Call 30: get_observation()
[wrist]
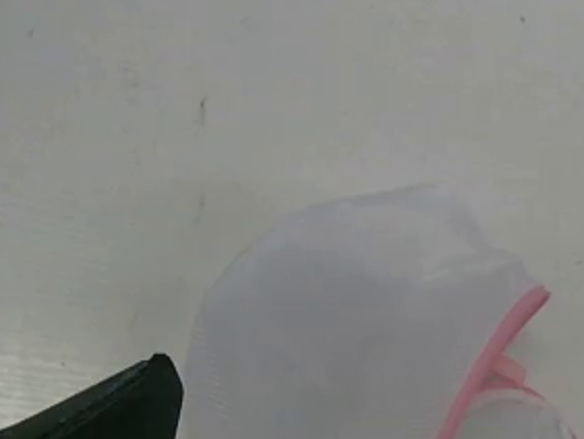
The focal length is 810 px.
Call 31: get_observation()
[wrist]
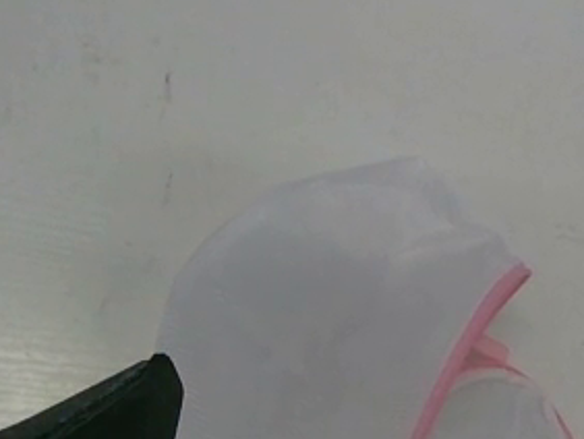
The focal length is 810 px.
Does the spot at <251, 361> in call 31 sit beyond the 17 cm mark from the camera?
Yes
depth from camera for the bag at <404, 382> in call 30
42.7 cm
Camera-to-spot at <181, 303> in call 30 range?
41.8 cm
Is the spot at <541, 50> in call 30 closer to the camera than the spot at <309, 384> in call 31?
No
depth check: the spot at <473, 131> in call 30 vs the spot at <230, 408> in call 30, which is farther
The spot at <473, 131> in call 30
